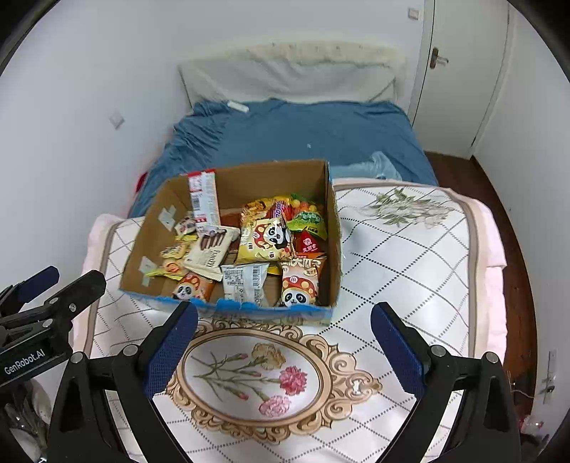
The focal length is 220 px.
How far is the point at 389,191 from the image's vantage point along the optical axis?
423 millimetres

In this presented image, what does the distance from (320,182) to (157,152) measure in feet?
3.829

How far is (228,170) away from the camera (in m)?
0.384

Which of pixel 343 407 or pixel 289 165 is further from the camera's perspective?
pixel 289 165

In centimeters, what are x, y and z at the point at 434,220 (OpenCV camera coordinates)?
(25.3, -3.3, 30.7)

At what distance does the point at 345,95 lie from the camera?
48.15 inches

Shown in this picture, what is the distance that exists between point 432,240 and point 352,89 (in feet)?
4.495

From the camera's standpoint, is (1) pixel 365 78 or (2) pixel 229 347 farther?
(1) pixel 365 78

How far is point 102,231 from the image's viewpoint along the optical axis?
421mm

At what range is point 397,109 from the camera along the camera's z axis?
3.632 ft

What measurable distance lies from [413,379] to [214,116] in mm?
1580

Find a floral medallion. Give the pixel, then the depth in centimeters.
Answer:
(257, 381), 28.9 centimeters

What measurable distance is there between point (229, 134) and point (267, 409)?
128.5cm

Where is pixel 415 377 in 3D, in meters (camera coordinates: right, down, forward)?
(0.051, 0.053, 0.061)

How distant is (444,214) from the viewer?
309 millimetres

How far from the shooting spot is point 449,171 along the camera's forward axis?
1.475 metres

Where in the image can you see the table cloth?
[409, 256]

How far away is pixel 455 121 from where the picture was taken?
1.269 metres

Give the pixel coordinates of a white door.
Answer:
[459, 71]

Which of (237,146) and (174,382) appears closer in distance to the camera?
(174,382)
